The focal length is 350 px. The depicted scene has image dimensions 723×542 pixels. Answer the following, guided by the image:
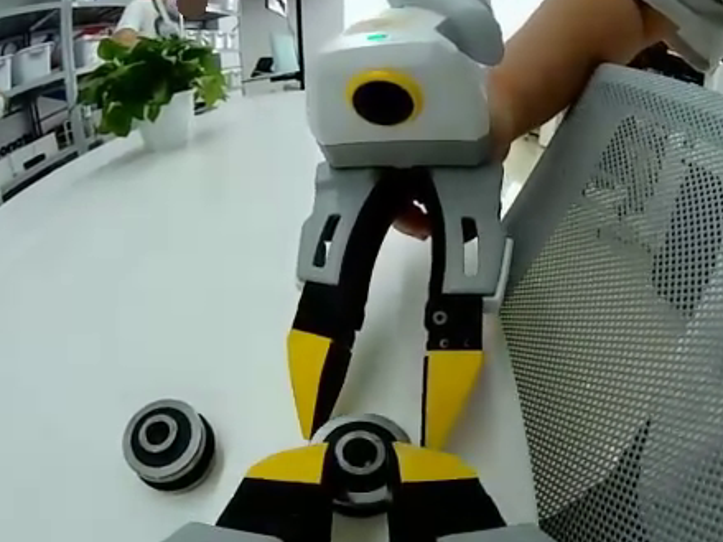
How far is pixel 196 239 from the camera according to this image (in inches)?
11.91

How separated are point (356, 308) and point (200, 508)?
0.116m

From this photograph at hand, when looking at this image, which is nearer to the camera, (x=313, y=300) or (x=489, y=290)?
(x=489, y=290)

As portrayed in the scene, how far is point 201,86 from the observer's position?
629 mm

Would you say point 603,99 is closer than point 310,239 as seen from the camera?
No

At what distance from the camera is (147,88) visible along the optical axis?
1.863 ft

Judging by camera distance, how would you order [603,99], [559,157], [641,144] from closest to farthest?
[641,144] → [603,99] → [559,157]

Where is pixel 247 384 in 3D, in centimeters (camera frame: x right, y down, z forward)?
(-6.0, 5.8, 16.9)

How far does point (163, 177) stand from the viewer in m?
0.489

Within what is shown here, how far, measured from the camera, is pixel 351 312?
0.508ft

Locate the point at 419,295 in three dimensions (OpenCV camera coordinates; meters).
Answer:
(0.038, 0.016, 0.230)

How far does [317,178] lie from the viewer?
17.2 cm

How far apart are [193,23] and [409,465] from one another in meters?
4.673

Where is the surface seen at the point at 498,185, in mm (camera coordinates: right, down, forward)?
(60, -39, 144)

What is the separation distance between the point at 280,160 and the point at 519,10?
5595 millimetres

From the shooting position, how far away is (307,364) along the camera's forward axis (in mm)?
143

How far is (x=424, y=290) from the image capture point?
0.234 metres

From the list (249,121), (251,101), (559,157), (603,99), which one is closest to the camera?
(603,99)

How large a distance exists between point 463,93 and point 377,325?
0.138m

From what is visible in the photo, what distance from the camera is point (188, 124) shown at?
2.331 ft

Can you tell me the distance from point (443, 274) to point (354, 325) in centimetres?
4.7

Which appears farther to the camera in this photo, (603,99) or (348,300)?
(603,99)

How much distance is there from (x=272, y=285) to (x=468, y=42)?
192mm
